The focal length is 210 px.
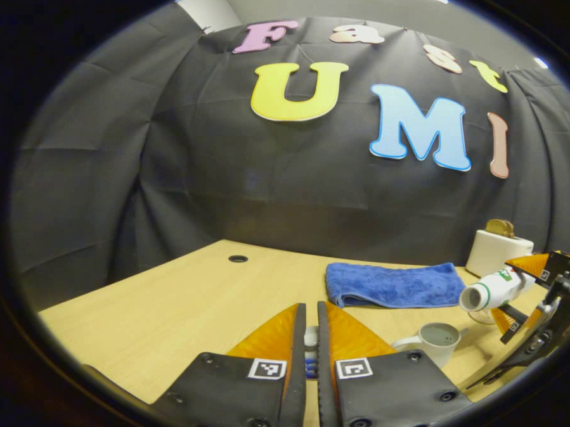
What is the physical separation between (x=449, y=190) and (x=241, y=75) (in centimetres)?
96.5

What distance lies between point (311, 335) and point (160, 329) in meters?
0.273

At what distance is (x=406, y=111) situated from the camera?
1.752 ft

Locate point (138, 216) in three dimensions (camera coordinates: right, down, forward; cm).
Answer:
(-65.8, 1.6, 72.3)

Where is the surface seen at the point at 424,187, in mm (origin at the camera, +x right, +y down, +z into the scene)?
(464, -100, 551)

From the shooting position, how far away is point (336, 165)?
2.068ft

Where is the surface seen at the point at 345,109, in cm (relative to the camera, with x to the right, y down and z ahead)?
(20.2, -42.0, 60.1)

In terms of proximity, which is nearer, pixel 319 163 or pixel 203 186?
pixel 319 163

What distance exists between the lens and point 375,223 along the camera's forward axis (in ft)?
2.022

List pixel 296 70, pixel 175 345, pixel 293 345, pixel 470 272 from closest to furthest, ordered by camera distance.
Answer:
1. pixel 293 345
2. pixel 175 345
3. pixel 470 272
4. pixel 296 70

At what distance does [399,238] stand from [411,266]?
129 mm

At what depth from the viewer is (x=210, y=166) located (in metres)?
0.699

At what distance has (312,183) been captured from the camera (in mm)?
658

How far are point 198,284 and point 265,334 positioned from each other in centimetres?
36.5

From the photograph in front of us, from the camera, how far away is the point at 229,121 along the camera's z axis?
0.661 meters

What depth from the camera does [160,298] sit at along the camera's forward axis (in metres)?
0.301

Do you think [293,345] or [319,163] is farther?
[319,163]

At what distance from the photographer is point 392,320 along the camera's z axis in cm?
28.8

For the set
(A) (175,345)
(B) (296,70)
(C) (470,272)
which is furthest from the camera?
(B) (296,70)

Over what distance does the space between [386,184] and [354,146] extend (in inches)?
7.14

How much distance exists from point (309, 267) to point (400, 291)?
0.281 m

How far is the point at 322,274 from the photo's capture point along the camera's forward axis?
0.529m

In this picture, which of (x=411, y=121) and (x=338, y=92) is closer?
(x=411, y=121)
